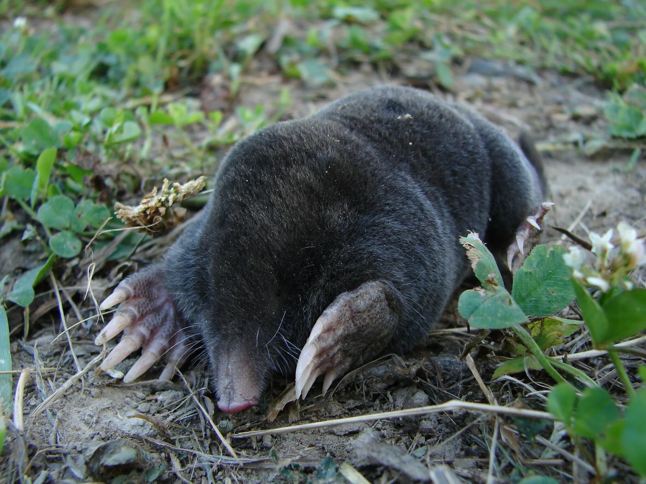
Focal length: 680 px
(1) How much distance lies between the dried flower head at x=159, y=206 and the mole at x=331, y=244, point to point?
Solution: 2.0 inches
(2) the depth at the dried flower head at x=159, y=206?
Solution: 6.8 inches
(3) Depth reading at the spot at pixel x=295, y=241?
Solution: 5.8 inches
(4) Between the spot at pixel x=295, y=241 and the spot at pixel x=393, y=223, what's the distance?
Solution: 0.9 inches
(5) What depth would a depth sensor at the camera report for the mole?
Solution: 5.9 inches
